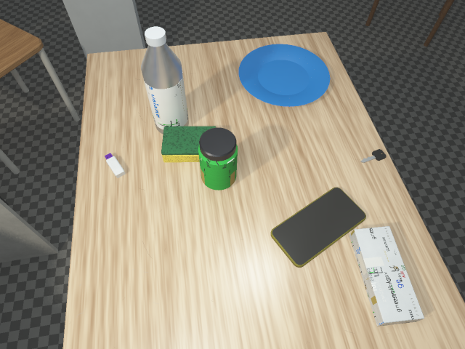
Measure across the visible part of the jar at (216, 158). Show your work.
True span: about 5.8 cm
Edge pixels: (199, 158), (237, 158)
Apparent span = 237 - 199 = 38 px
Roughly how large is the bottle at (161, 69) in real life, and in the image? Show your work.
True span: about 17.6 cm
Edge pixels: (151, 27), (176, 126)
Apparent span = sqrt((176 - 151)^2 + (126 - 27)^2) = 102 px
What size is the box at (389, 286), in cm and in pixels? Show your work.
True span: about 13.6 cm
Edge pixels: (371, 227), (401, 322)
Apparent span = sqrt((401 - 371)^2 + (322 - 227)^2) = 100 px
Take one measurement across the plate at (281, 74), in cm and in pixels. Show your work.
True span: about 19.2 cm
Edge pixels: (238, 71), (329, 78)
Apparent span = sqrt((329 - 238)^2 + (78 - 71)^2) = 91 px
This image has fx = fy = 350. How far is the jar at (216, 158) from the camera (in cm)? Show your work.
Depth = focal length * true span / apparent span = 350 * 5.8 / 38 = 53.4 cm
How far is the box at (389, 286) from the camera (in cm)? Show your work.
Depth = focal length * true span / apparent span = 350 * 13.6 / 100 = 47.6 cm
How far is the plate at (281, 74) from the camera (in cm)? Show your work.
Depth = focal length * true span / apparent span = 350 * 19.2 / 91 = 73.8 cm
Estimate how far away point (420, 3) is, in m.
2.411
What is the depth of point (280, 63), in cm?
76.7
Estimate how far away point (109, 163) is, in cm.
60.6
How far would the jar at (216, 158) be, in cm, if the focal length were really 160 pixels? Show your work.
Depth = focal length * true span / apparent span = 160 * 5.8 / 38 = 24.4 cm
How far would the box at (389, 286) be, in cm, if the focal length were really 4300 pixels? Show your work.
Depth = focal length * true span / apparent span = 4300 * 13.6 / 100 = 584.8 cm
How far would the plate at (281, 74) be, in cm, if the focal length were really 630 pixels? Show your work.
Depth = focal length * true span / apparent span = 630 * 19.2 / 91 = 132.9 cm
